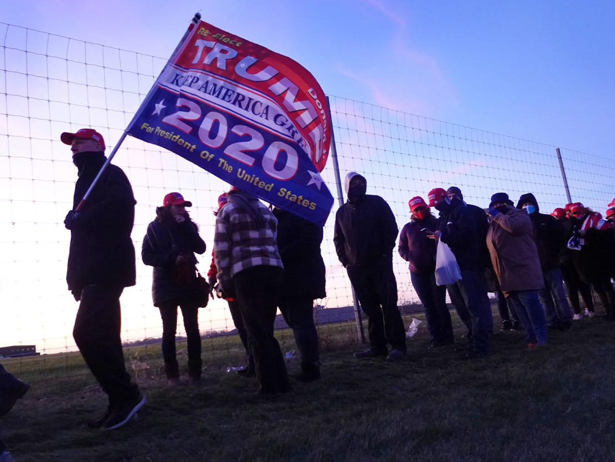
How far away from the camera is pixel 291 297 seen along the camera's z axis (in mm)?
5106

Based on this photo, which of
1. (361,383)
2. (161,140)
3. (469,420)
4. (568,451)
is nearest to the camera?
(568,451)

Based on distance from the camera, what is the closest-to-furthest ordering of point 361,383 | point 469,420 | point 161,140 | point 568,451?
point 568,451
point 469,420
point 161,140
point 361,383

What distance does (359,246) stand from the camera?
19.7ft

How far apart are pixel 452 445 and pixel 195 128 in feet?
8.47

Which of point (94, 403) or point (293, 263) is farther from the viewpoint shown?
point (293, 263)

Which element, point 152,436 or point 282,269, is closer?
point 152,436

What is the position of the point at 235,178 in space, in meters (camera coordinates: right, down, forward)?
(-0.49, -0.36, 4.04)

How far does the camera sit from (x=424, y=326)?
9.42 meters

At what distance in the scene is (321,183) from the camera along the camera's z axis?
4.22 metres

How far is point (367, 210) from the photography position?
238 inches

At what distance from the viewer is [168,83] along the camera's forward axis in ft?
13.6

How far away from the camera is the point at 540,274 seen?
6263 millimetres

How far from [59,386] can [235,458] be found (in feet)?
11.7

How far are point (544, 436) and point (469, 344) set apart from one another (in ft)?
12.2

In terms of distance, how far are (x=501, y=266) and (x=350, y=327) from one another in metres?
2.27

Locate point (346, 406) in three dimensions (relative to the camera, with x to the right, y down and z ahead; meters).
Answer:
(0.26, 1.16, 3.94)

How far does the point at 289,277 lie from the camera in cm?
516

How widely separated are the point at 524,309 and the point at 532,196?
2.24 m

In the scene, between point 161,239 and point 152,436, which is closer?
point 152,436

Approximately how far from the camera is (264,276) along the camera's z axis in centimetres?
430

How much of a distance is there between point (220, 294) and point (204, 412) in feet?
5.37

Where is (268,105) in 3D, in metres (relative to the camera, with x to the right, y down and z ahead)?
(-0.29, -0.94, 4.45)
